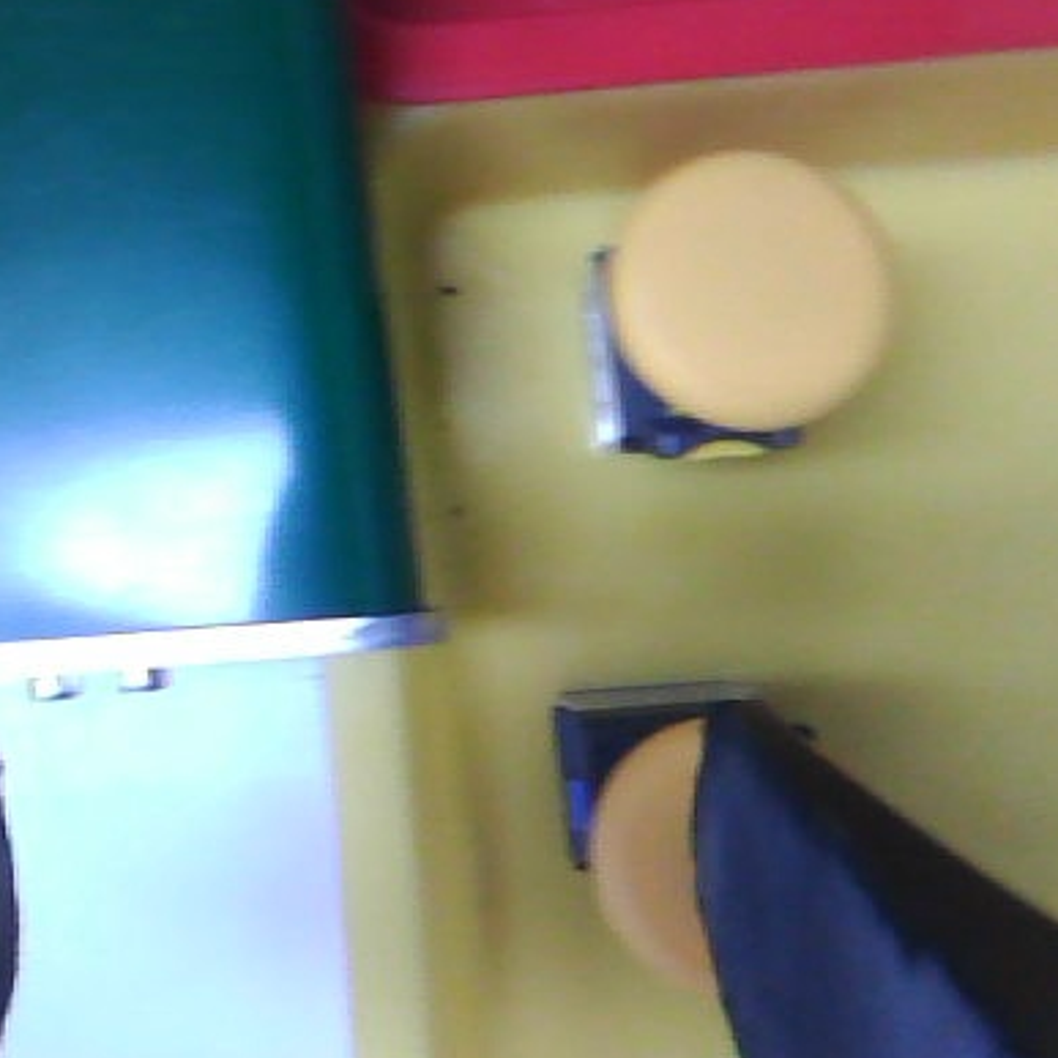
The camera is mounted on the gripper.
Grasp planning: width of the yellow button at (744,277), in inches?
1.5 in wide.
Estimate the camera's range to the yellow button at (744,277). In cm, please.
Looks like 18.6 cm.
